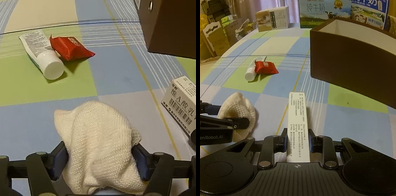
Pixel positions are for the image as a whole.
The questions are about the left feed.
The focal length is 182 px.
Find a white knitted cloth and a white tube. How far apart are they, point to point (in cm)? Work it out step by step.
White knitted cloth: at (101, 141), depth ~ 12.8 cm
White tube: at (42, 54), depth ~ 22.0 cm
Offset in the image plane ~ 11.7 cm
Depth offset = 22.0 - 12.8 = 9.2 cm
Distance = sqrt(offset in the image plane**2 + depth offset**2) = sqrt(11.7**2 + 9.2**2) = 14.9 cm
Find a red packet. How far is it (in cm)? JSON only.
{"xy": [71, 47], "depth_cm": 22.0}
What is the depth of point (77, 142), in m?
0.131
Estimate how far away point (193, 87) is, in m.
0.186
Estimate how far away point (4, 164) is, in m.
0.081
